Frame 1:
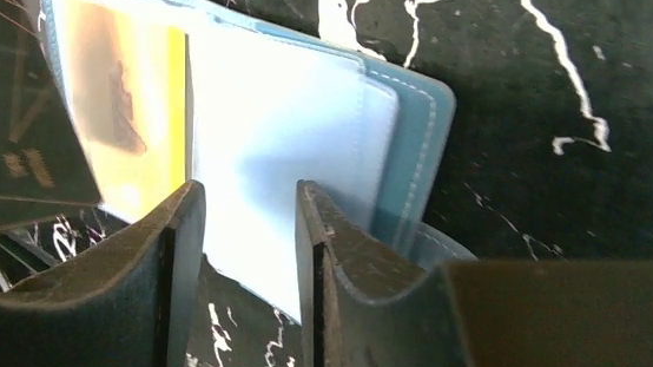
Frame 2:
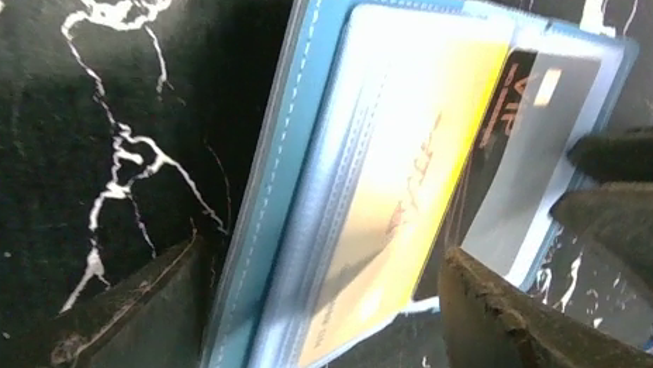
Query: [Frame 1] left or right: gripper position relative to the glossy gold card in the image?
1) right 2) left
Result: 1
